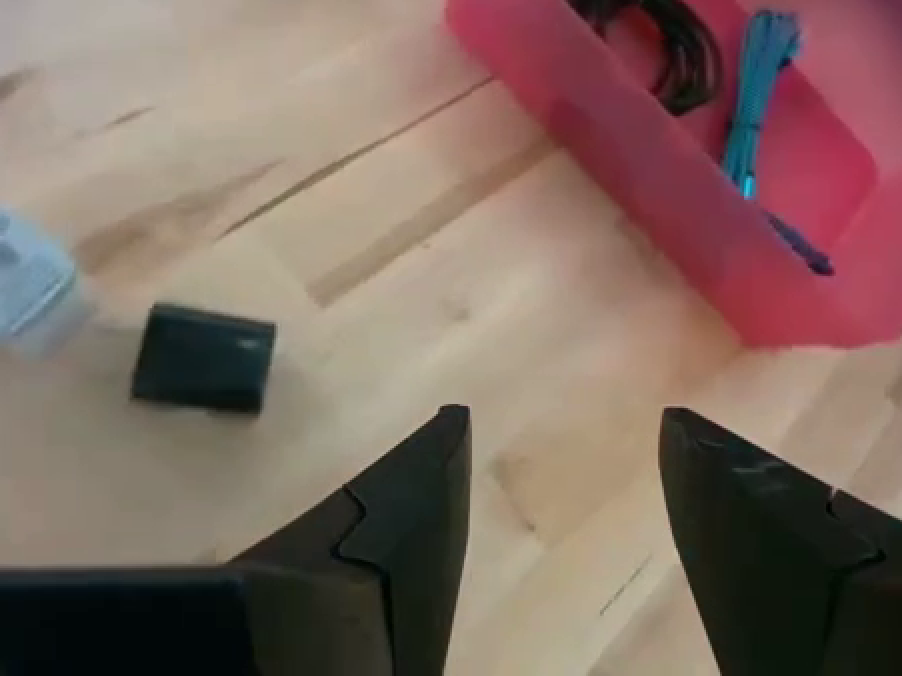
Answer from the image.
Does the left side of the frame lie nearer to the small black block @ column 205, row 357 than the right side does? Answer: yes
With the camera's rightward direction counted as positive, is the sideways correction the gripper needs to line up with the small black block @ column 205, row 357 negative or positive? Answer: negative
